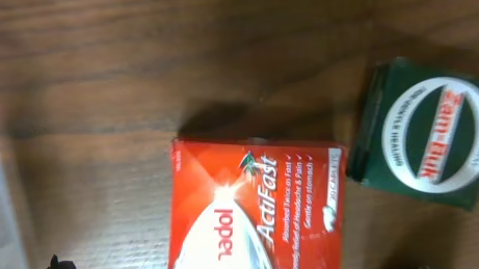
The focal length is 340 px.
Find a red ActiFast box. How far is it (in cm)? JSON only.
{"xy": [260, 191], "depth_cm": 16.0}
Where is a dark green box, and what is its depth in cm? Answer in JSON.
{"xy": [437, 112], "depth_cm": 15.9}
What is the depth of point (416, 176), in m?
0.163
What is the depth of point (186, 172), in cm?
15.9
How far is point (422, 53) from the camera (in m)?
0.182
